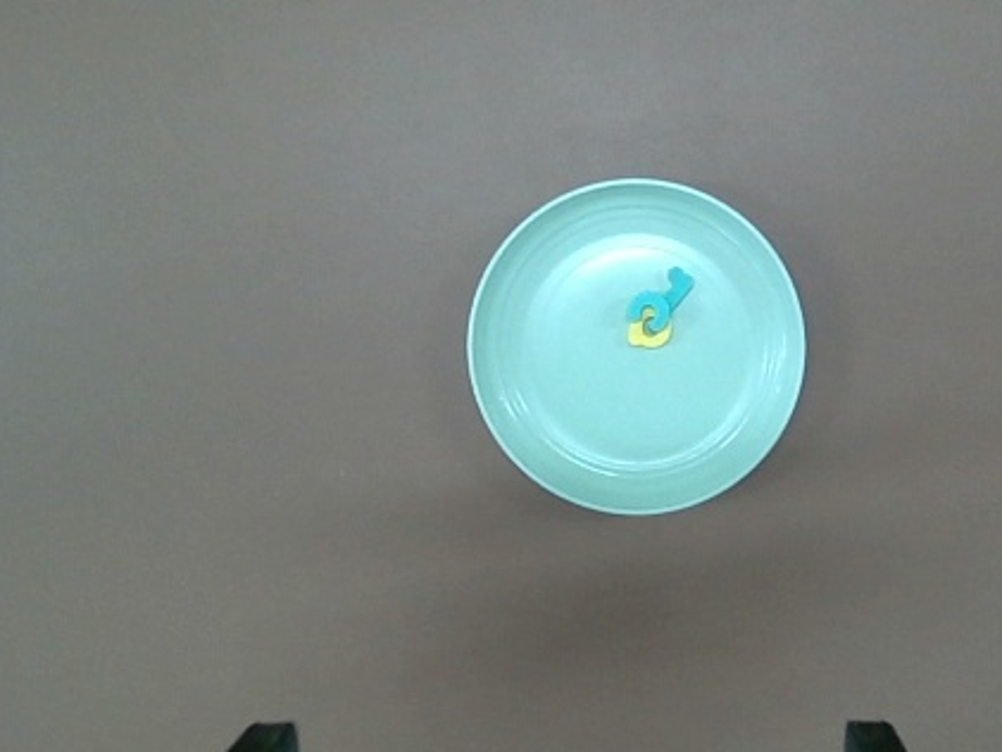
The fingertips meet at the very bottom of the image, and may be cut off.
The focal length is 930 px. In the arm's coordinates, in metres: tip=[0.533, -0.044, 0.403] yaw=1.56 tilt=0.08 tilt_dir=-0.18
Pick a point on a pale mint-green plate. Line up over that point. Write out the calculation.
Pale mint-green plate: pixel (622, 429)
Going straight down, the gripper lands at: (625, 383)
Error right in the image ~ -0.003 m
Error up in the image ~ -0.028 m
Image right, in the arm's axes = (cos(yaw), sin(yaw)) = (cos(1.56), sin(1.56)) = (0.011, 1.000)
Image up, in the arm's axes = (-sin(yaw), cos(yaw)) = (-1.000, 0.011)
Move = error right * image right + error up * image up = -0.003 * (0.011, 1.000) + (-0.028) * (-1.000, 0.011) = (0.028, -0.003) m
Goal = tip + move = (0.533, -0.044) + (0.028, -0.003) = (0.561, -0.047) m
Length of the move = sqrt(0.028**2 + (-0.003)**2) = 0.028 m
Lined up before the move (within 0.02 m)? 0.028 >= 0.02, so no
